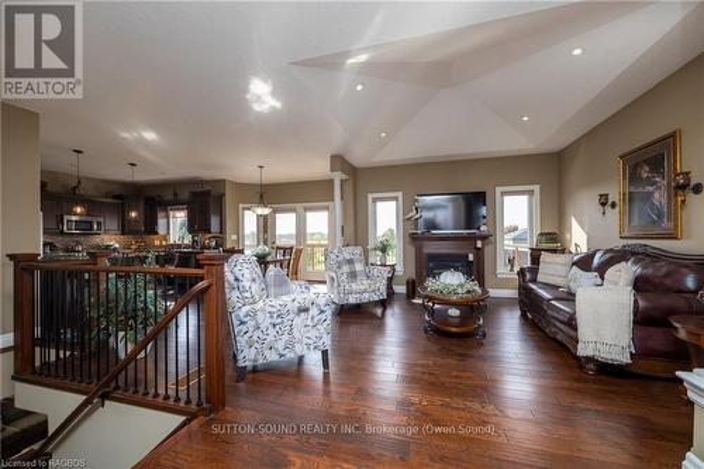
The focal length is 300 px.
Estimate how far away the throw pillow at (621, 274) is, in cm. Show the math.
Endpoints: (603, 275), (635, 275)
Real size ≈ 30.7 cm
Size in pixels = 635 - 603 = 32 px
Depth = focal length × real size / size in pixels = 300 × 30.7 / 32 = 287.8 cm
